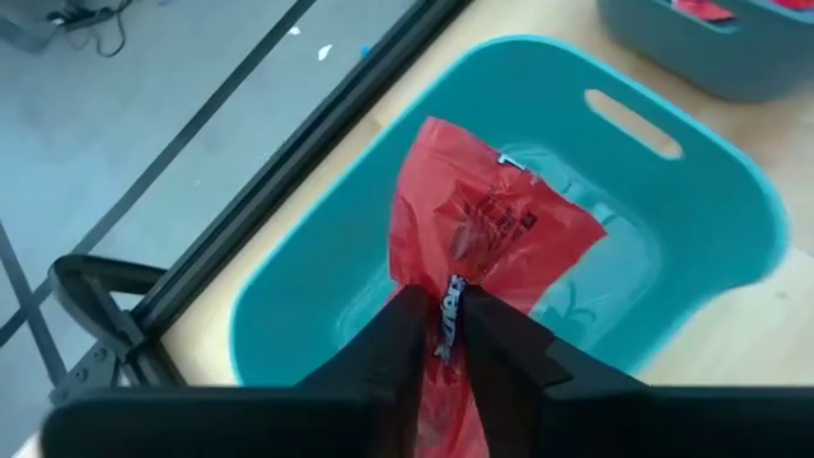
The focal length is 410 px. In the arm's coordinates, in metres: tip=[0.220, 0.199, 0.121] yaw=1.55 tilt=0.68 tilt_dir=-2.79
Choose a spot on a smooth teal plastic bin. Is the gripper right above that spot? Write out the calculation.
Smooth teal plastic bin: pixel (318, 275)
Going straight down, the gripper lands at: (448, 305)
Offset right in the image ~ -0.088 m
Offset up in the image ~ 0.027 m
Image right, in the arm's axes = (cos(yaw), sin(yaw)) = (cos(1.55), sin(1.55)) = (0.021, 1.000)
Image up, in the arm's axes = (-sin(yaw), cos(yaw)) = (-1.000, 0.021)
Move = offset right * image right + offset up * image up = -0.088 * (0.021, 1.000) + 0.027 * (-1.000, 0.021) = (-0.029, -0.087) m
Target = tip + move = (0.220, 0.199) + (-0.029, -0.087) = (0.191, 0.112) m
Length of the move = sqrt((-0.029)**2 + (-0.087)**2) = 0.092 m
Lined up (within 0.02 m)? 0.092 >= 0.02, so no
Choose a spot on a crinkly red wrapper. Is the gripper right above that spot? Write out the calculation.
Crinkly red wrapper: pixel (490, 229)
Going straight down, the gripper lands at: (448, 305)
Offset right in the image ~ 0.013 m
Offset up in the image ~ 0.018 m
Image right, in the arm's axes = (cos(yaw), sin(yaw)) = (cos(1.55), sin(1.55)) = (0.021, 1.000)
Image up, in the arm's axes = (-sin(yaw), cos(yaw)) = (-1.000, 0.021)
Move = offset right * image right + offset up * image up = 0.013 * (0.021, 1.000) + 0.018 * (-1.000, 0.021) = (-0.018, 0.013) m
Target = tip + move = (0.220, 0.199) + (-0.018, 0.013) = (0.202, 0.212) m
Length of the move = sqrt((-0.018)**2 + 0.013**2) = 0.022 m
Lined up (within 0.02 m)? 0.022 >= 0.02, so no
